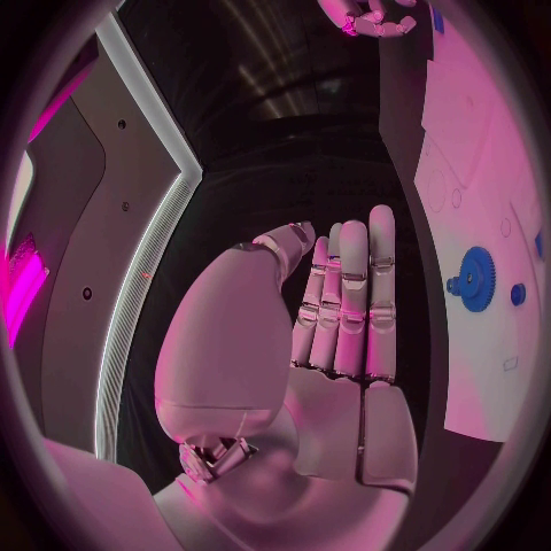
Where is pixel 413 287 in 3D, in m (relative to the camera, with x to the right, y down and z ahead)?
(0.525, 0.034, 0.462)

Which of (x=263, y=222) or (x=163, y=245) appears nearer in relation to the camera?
(x=263, y=222)

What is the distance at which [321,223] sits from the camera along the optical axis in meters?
0.713

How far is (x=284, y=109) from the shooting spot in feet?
2.978

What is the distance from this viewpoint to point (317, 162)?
0.849 metres

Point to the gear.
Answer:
(473, 279)

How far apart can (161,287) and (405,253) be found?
5.026ft

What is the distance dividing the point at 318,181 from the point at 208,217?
78.9 centimetres

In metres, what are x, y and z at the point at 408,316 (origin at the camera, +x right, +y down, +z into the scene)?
(0.475, 0.116, 0.441)

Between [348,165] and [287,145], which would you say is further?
[287,145]

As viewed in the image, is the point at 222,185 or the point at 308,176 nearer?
the point at 308,176

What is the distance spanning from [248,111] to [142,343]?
170.0cm

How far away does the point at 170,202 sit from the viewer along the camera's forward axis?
116.7 cm

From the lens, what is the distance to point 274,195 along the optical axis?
0.880m

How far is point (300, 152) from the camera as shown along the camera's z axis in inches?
36.79

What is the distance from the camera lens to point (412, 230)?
52.1 centimetres

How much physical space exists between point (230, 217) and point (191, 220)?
44.6 centimetres

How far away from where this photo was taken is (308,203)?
77.7 cm
